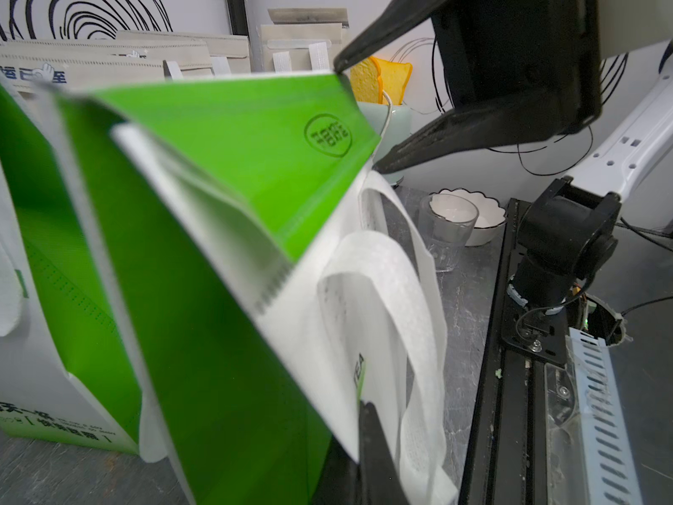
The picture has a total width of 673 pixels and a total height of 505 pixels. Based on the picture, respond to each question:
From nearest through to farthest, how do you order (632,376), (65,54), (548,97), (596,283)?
(548,97) → (632,376) → (65,54) → (596,283)

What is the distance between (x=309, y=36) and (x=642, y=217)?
0.670 m

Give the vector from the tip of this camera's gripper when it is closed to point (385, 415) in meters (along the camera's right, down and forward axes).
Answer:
(0.013, 0.010, 0.016)

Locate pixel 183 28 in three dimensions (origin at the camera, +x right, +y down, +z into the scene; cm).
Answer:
(-34.1, -47.1, 66.4)

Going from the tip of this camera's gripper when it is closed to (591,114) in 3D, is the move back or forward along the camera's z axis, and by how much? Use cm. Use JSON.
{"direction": "forward", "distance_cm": 3.0}

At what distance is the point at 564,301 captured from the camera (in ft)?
1.139

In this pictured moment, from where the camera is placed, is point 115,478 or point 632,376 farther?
point 632,376

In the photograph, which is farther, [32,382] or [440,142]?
[32,382]

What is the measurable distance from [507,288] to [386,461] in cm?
39.2

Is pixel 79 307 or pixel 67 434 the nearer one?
pixel 79 307

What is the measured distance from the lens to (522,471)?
0.232 metres

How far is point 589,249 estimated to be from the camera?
27.0 centimetres

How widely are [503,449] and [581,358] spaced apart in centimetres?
15.5

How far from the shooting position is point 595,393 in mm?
275

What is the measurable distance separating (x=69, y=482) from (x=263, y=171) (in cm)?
32.7

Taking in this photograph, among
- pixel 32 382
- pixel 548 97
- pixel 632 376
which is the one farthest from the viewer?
pixel 632 376

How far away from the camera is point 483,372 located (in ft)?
1.005

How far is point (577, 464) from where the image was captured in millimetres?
231

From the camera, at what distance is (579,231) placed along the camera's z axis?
265mm

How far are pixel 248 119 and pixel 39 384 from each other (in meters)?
0.239

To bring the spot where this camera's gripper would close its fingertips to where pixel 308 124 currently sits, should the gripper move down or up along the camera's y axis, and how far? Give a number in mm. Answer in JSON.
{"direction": "up", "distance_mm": 87}

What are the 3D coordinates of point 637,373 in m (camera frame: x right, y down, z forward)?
(0.337, 0.127, 0.291)

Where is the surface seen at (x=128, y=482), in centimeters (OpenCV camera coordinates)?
(-16.7, 17.4, 23.9)

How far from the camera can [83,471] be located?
0.247 m

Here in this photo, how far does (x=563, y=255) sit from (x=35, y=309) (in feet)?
1.367

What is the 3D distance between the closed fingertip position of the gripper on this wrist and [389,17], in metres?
0.136

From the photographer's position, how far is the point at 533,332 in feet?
1.076
